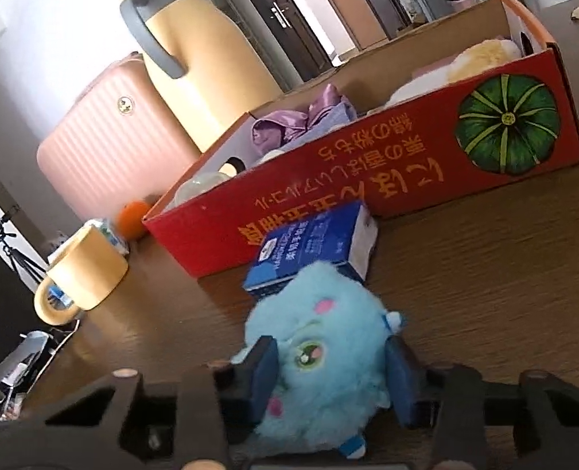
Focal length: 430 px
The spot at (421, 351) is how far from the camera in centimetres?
Its depth is about 16.7 cm.
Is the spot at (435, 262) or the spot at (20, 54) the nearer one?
The spot at (435, 262), it seems.
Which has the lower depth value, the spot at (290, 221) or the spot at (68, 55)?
The spot at (290, 221) is closest.
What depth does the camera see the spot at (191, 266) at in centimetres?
Looks like 35.8 cm.
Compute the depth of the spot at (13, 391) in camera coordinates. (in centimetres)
41.3 cm or so.
